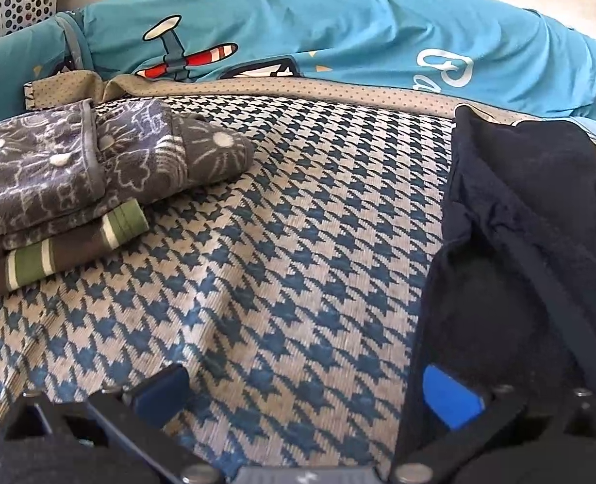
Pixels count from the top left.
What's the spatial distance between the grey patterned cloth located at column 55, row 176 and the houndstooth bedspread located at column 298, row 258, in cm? About 17.4 cm.
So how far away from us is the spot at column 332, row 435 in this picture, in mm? About 141 mm.
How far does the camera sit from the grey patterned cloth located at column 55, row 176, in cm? About 20.1 cm.
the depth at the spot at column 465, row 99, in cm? About 40.3 cm.
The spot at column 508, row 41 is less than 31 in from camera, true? Yes.
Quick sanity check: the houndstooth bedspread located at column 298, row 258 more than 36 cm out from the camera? No.
